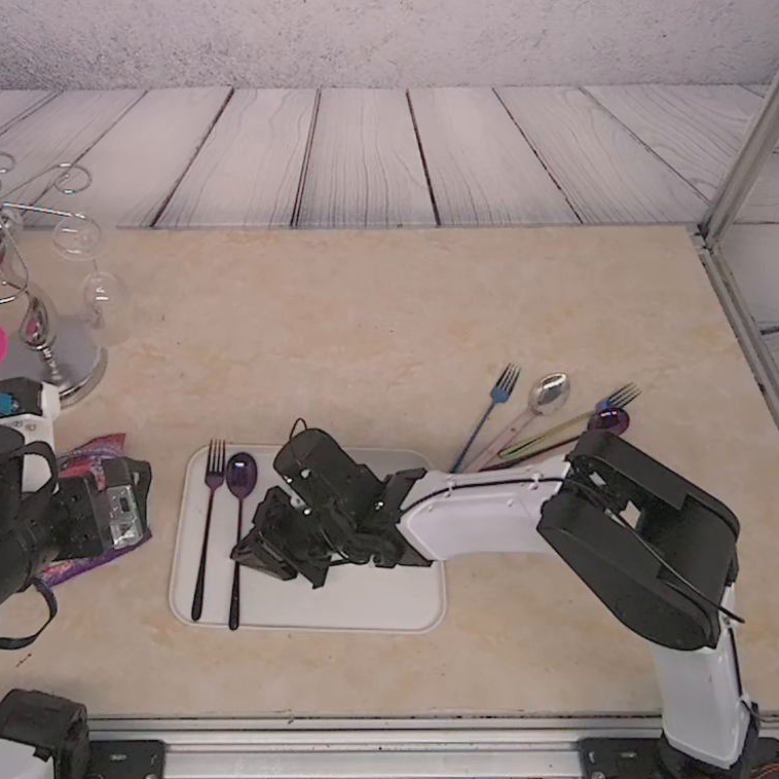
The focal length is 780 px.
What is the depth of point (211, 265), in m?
1.197
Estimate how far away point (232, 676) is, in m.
0.816
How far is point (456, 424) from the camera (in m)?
1.009
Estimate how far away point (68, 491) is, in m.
0.598
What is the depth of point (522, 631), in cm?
84.3
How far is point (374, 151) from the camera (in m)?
1.159
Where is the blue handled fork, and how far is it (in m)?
(502, 388), 1.047 m
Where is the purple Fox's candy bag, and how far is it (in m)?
(82, 457), 0.955 m
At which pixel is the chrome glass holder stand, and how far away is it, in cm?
(45, 292), 99.5 cm
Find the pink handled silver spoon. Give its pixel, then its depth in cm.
(549, 394), 101.7 cm
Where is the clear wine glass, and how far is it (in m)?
(110, 311), 0.959 m
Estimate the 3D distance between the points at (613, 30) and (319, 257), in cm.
51.7
